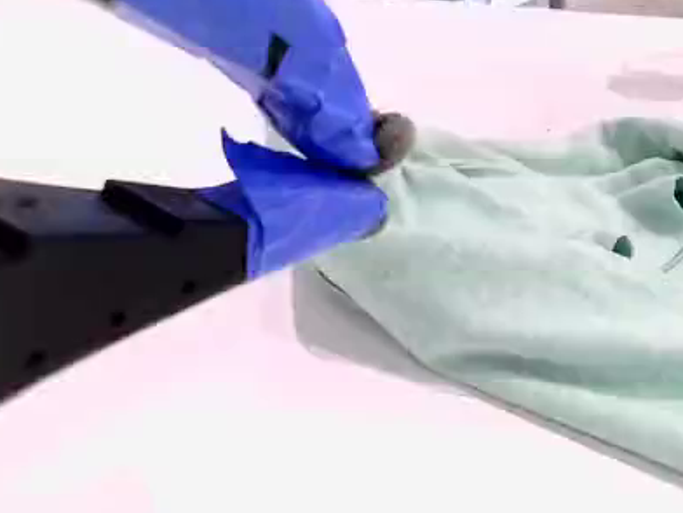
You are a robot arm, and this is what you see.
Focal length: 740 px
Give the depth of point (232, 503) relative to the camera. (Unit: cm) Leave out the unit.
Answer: 16.1
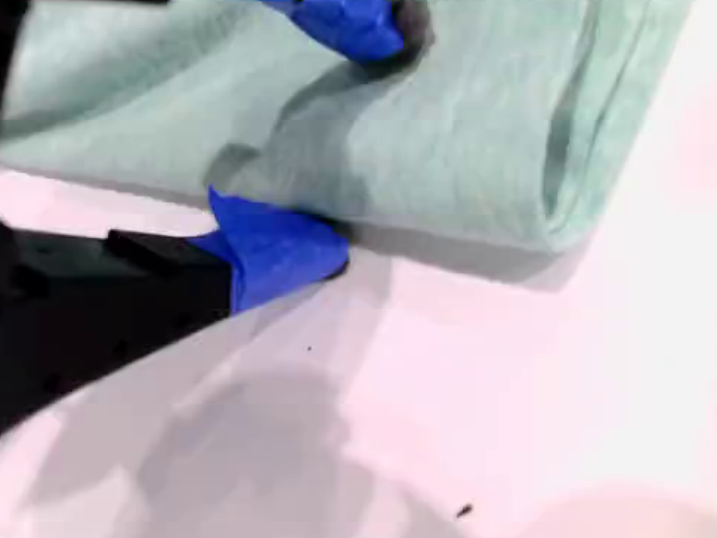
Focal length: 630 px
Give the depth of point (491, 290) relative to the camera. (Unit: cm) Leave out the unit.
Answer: 12.8
